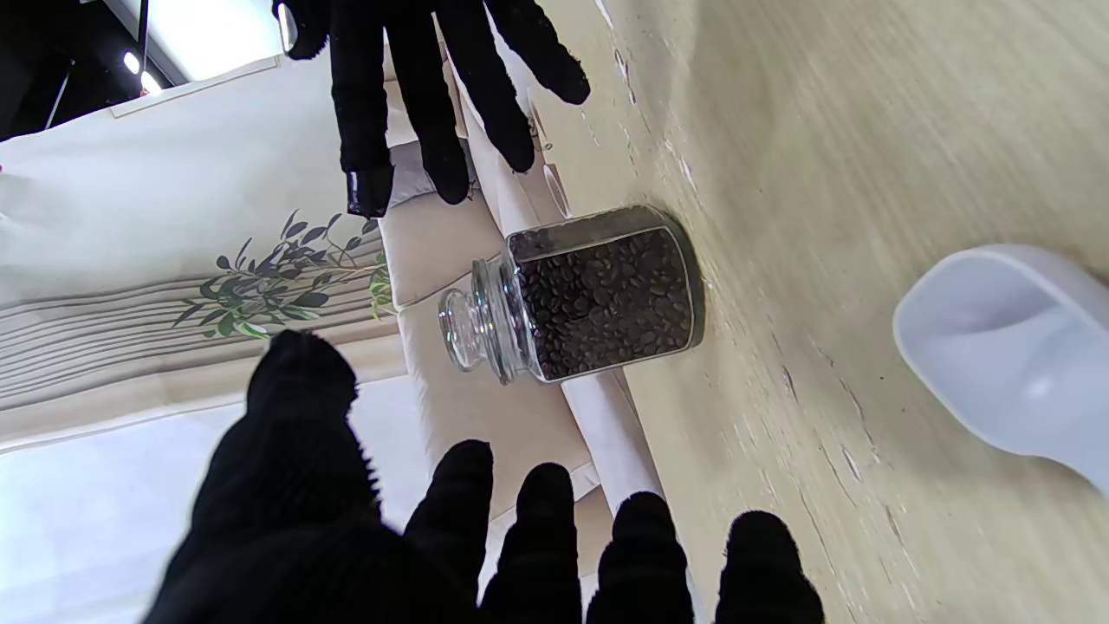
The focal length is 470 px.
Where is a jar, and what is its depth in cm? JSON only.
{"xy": [597, 295], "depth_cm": 31.0}
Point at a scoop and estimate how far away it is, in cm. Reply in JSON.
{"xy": [1013, 347], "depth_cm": 10.7}
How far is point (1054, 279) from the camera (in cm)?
9.4
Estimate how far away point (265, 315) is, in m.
0.765
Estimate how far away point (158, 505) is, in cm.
60.5
